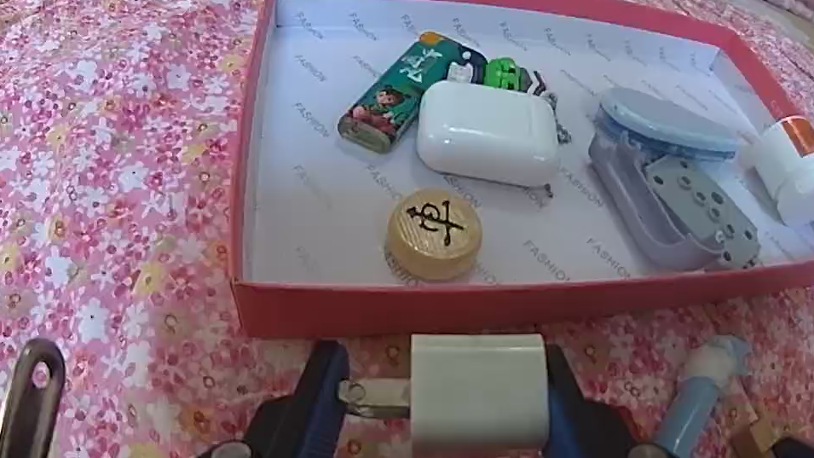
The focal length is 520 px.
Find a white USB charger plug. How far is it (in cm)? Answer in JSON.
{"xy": [481, 394], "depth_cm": 10.1}
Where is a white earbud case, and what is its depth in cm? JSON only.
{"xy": [489, 146], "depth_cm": 18.9}
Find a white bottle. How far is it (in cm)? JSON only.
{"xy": [797, 171], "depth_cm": 20.6}
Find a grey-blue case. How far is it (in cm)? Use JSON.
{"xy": [668, 167], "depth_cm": 22.1}
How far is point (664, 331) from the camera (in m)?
0.176
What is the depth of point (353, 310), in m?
0.137
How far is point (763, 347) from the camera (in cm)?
18.1
